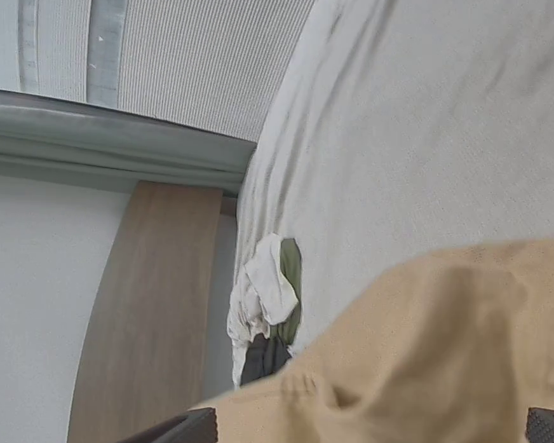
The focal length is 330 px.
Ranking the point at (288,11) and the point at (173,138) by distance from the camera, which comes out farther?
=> The point at (173,138).
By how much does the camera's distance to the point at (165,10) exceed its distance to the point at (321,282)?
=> Roughly 69.1 cm.
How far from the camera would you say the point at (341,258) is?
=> Roughly 37.5 cm.
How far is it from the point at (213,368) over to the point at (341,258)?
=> Roughly 84.3 cm.
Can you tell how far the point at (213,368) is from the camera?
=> Roughly 103.9 cm.
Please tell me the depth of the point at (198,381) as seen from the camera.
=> Roughly 96.4 cm.
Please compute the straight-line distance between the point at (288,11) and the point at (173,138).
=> Roughly 65.4 cm.
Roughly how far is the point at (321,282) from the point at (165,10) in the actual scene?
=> Roughly 119.0 cm.
